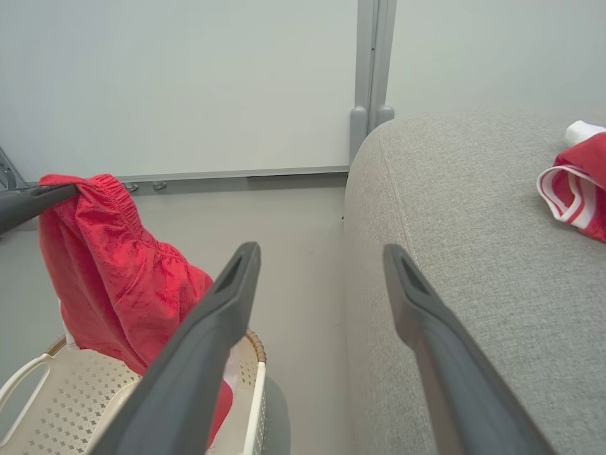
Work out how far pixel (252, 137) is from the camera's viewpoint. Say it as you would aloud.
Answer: Eighty centimetres
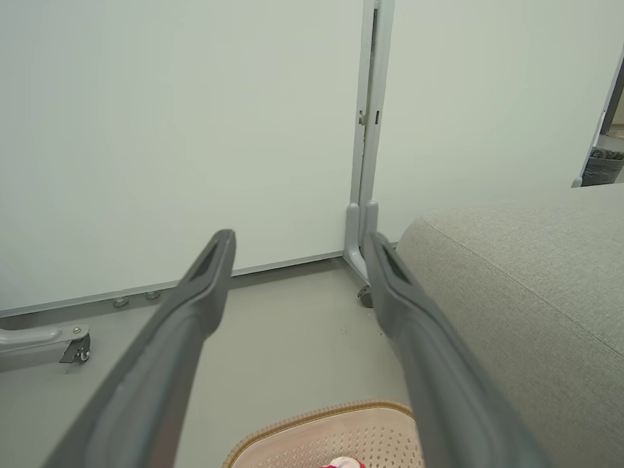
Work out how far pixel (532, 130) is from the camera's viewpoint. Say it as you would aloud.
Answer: One hundred ten centimetres
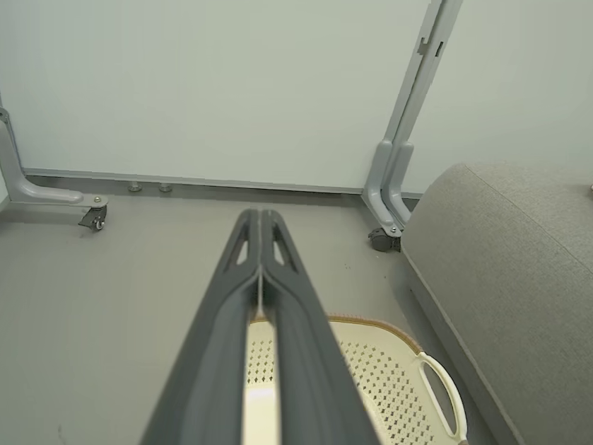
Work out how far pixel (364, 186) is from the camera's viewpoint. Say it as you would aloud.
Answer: One hundred five centimetres
